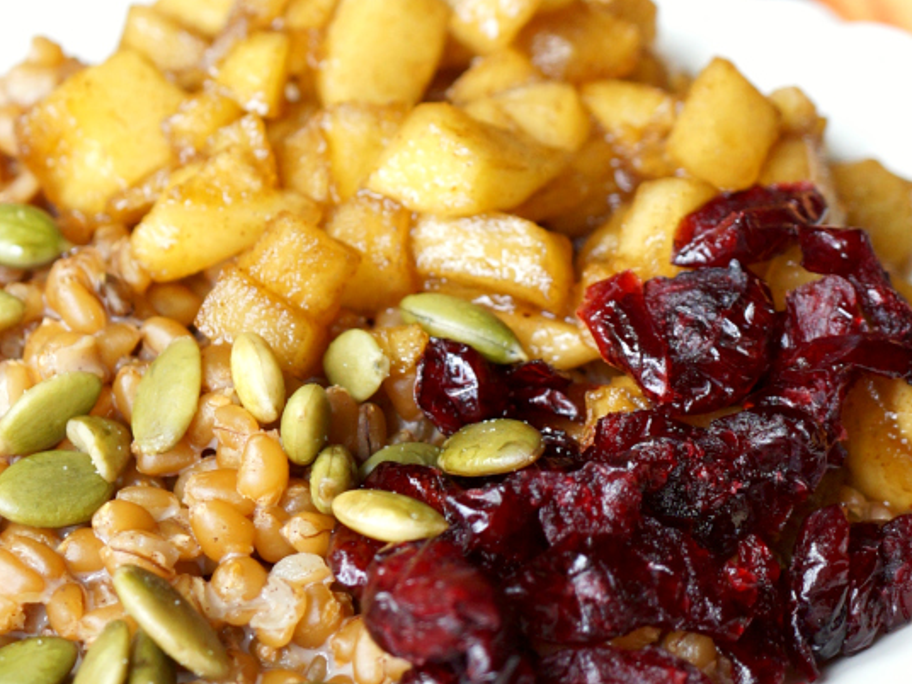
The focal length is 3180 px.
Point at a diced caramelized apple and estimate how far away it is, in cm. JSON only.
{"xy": [460, 165], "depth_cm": 37.1}
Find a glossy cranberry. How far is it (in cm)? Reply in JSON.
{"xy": [684, 334], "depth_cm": 35.0}
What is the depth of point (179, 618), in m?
0.342
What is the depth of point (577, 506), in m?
0.342
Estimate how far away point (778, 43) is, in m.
0.424
